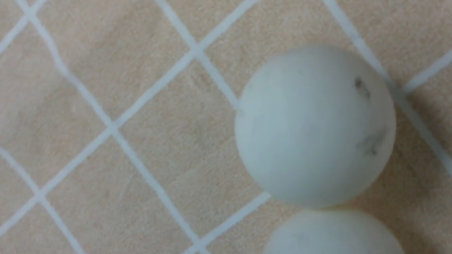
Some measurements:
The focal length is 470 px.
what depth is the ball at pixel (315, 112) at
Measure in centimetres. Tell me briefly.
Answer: Relative to the camera, the ball at pixel (315, 112) sits at a depth of 9 cm.
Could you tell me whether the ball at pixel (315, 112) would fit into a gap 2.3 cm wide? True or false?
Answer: False.
